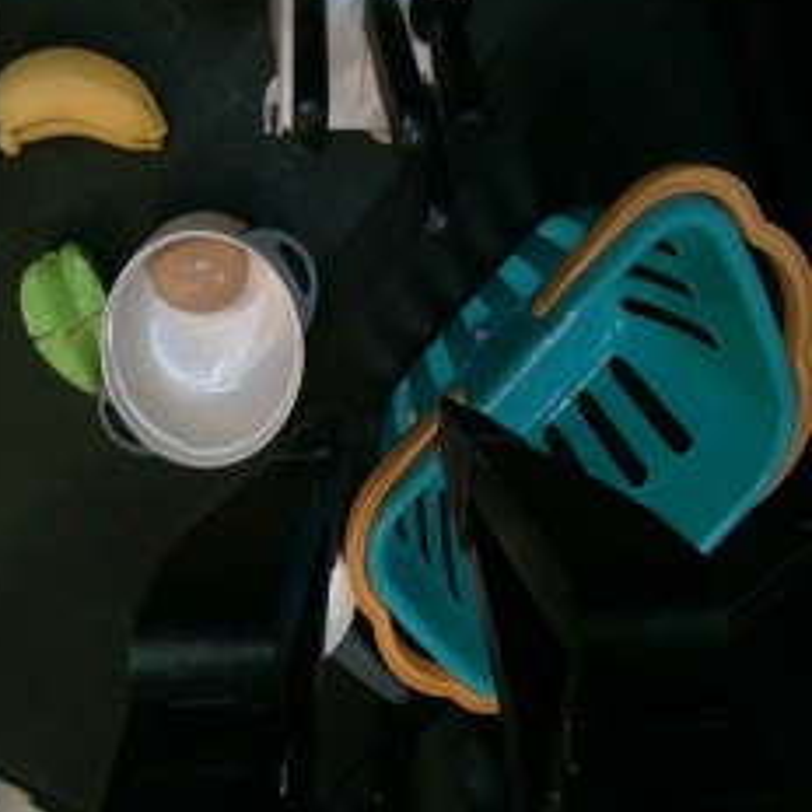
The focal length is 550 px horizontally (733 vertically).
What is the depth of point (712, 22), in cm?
36.1
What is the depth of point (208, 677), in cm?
7.1
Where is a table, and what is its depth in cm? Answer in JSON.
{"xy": [22, 519], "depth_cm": 40.2}
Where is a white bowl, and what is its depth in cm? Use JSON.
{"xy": [208, 351], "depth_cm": 37.9}
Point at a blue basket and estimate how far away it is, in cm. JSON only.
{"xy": [635, 393], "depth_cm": 39.9}
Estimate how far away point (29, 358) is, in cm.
36.1
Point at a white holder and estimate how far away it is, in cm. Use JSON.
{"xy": [344, 1], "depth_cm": 20.2}
